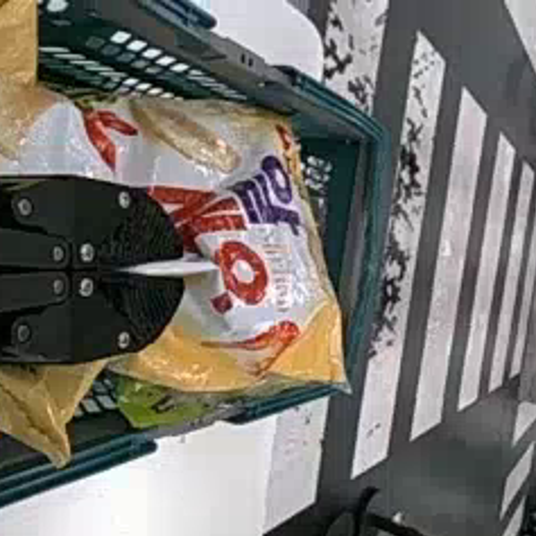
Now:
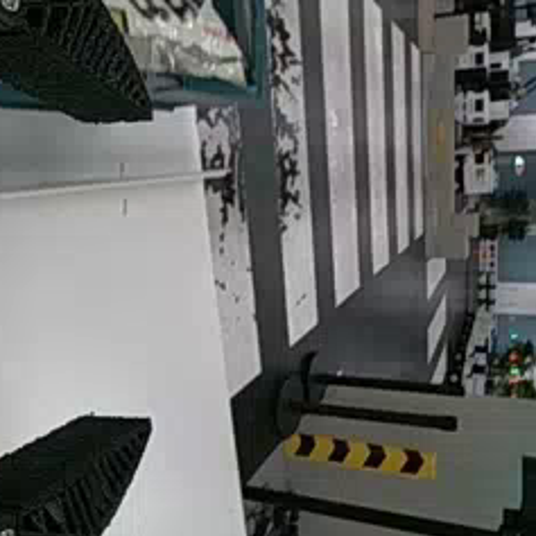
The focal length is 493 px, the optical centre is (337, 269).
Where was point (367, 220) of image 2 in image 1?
[461, 353]
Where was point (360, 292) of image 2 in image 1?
[439, 428]
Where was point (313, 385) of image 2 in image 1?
[365, 526]
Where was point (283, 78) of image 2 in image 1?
[404, 207]
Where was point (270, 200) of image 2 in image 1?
[365, 323]
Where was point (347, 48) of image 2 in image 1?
[473, 183]
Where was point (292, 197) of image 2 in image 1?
[388, 324]
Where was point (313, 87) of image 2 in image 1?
[432, 217]
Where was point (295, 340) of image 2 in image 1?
[358, 471]
